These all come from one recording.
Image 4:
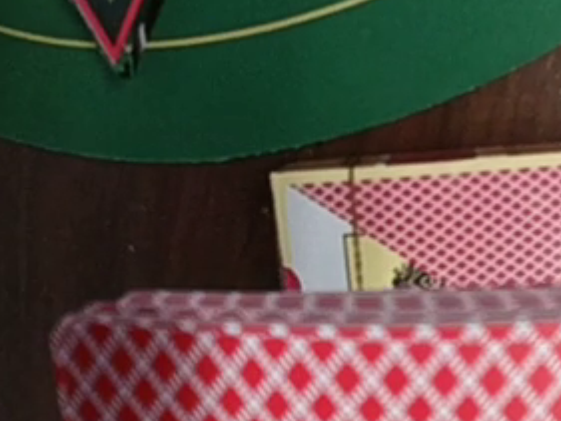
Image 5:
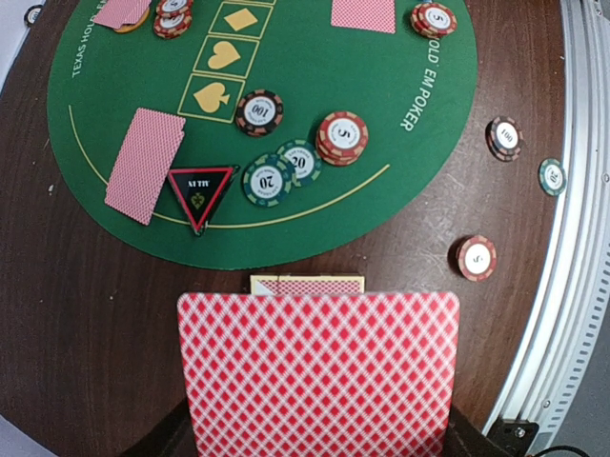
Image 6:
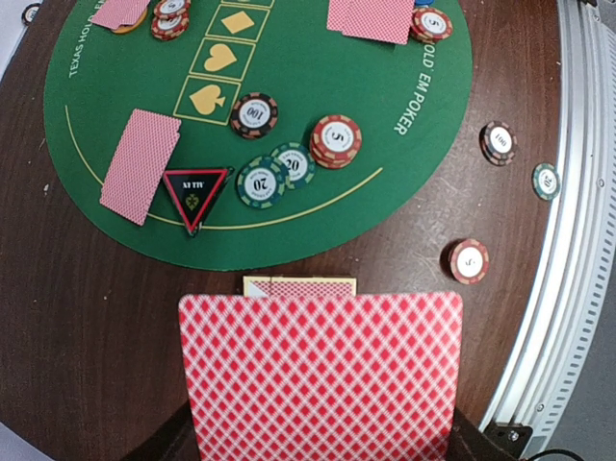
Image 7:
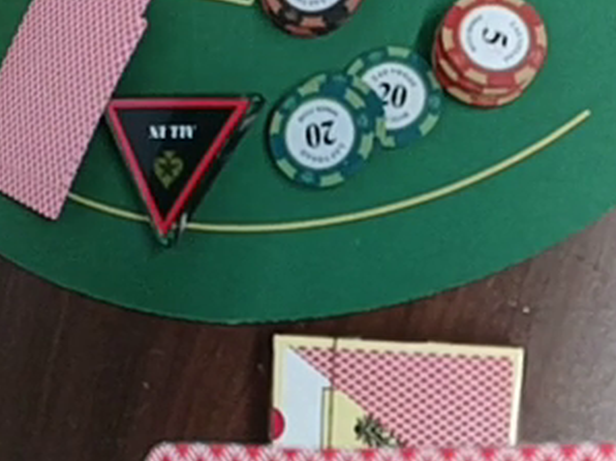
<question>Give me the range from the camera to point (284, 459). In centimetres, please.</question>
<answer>7 centimetres</answer>
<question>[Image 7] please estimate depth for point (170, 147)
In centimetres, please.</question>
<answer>27 centimetres</answer>
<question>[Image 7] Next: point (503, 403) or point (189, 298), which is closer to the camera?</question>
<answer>point (503, 403)</answer>
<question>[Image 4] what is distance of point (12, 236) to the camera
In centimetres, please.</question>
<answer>24 centimetres</answer>
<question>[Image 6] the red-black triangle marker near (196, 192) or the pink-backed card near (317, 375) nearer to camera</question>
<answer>the pink-backed card</answer>
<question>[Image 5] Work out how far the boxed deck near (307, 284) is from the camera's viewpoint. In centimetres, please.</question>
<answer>25 centimetres</answer>
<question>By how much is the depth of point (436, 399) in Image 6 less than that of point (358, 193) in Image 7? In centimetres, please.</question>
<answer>20 centimetres</answer>
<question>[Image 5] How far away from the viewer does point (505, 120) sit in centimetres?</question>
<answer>26 centimetres</answer>
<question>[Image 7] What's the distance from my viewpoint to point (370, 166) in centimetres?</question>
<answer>27 centimetres</answer>
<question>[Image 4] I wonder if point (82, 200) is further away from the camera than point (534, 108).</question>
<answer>yes</answer>
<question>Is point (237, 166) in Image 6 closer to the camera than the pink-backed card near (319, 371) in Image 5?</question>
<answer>no</answer>
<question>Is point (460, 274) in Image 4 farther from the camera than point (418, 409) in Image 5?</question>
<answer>yes</answer>
